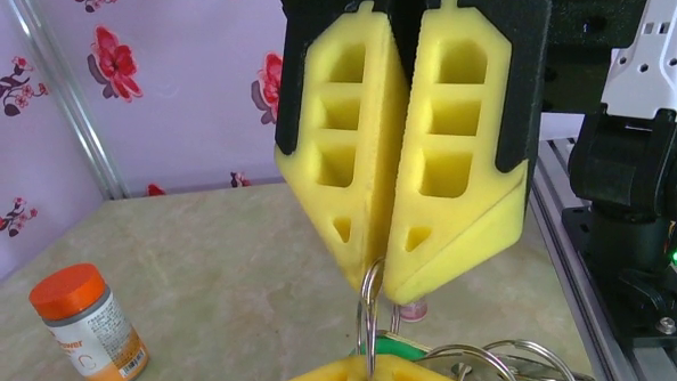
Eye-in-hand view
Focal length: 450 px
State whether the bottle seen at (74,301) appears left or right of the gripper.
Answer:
left
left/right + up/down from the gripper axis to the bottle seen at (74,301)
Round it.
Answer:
left: 0.24 meters and down: 0.16 meters
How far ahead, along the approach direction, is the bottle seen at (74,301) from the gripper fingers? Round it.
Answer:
0.20 meters
